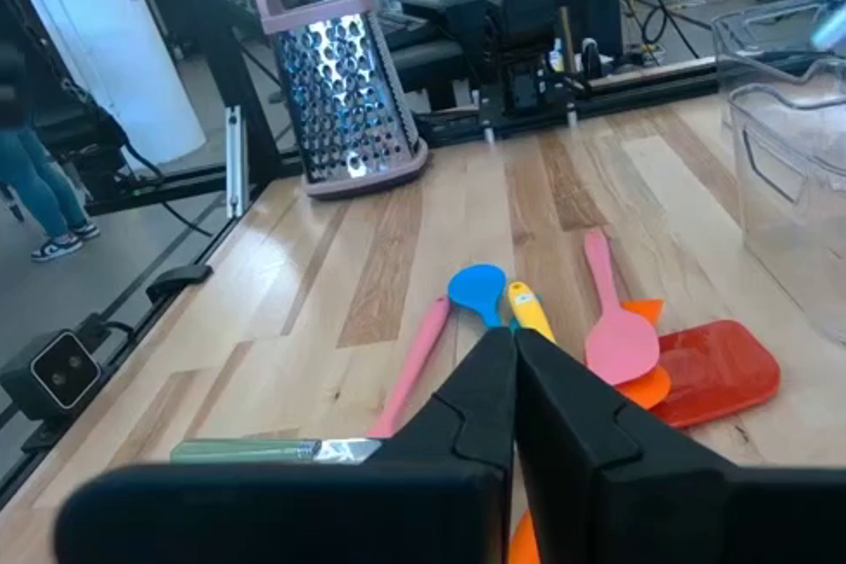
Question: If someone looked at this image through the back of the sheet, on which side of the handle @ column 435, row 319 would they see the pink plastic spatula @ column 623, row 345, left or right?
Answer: Left

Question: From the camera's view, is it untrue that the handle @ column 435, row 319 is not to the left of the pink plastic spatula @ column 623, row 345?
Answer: Yes

